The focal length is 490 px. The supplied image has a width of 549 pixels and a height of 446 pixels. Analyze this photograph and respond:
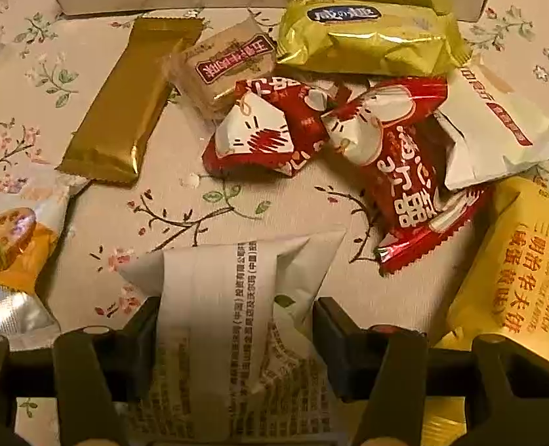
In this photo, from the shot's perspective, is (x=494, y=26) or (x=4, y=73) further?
(x=4, y=73)

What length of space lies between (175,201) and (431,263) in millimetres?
110

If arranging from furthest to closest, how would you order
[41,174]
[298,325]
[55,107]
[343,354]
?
[55,107]
[41,174]
[298,325]
[343,354]

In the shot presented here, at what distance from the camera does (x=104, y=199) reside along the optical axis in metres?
0.213

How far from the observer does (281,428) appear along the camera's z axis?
11.9cm

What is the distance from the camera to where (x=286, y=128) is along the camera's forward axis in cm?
18.3

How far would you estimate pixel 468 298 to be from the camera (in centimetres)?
15.2

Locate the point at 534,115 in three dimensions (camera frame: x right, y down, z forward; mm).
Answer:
(113, -45, 186)

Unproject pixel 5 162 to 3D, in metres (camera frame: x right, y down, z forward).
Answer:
(-0.146, -0.032, 0.235)

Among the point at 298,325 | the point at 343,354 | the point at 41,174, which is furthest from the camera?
the point at 41,174

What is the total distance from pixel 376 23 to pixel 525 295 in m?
0.131

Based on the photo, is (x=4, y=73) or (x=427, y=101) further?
(x=4, y=73)

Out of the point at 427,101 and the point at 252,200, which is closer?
the point at 427,101

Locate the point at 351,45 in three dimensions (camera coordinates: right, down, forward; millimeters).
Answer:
(34, -76, 198)

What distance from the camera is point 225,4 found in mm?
251

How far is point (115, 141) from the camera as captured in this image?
0.212 meters

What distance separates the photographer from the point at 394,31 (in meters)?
0.196

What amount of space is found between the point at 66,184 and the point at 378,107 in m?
0.138

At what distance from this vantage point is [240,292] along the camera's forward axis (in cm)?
11.9

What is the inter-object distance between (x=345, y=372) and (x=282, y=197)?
0.118m

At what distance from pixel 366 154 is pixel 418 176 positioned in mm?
20

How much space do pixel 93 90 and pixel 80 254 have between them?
9.7 cm

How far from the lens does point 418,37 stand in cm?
19.4
